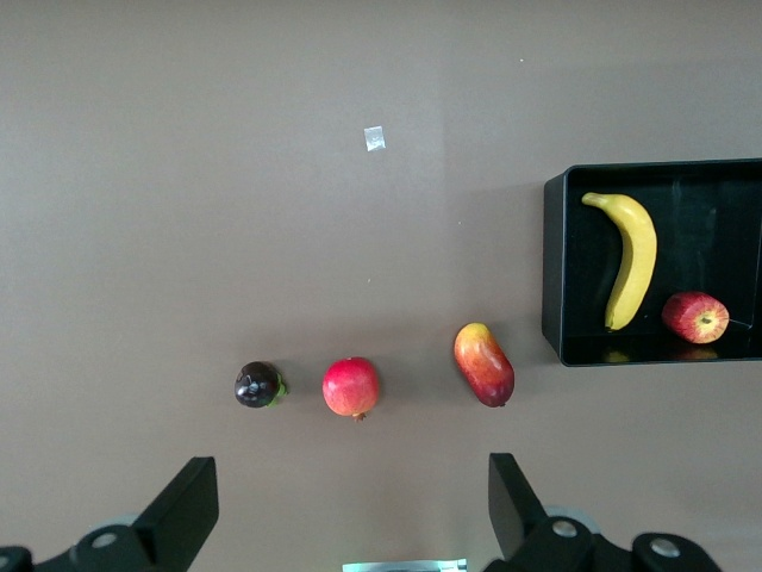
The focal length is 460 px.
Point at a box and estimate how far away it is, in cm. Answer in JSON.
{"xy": [703, 205], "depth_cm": 62.6}
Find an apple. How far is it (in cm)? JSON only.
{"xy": [697, 316], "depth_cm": 59.1}
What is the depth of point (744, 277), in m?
0.642
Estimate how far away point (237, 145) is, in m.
0.618
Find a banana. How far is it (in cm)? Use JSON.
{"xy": [634, 221], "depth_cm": 59.5}
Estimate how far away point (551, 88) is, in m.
0.603
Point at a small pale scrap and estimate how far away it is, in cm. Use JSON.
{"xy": [374, 134], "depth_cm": 61.5}
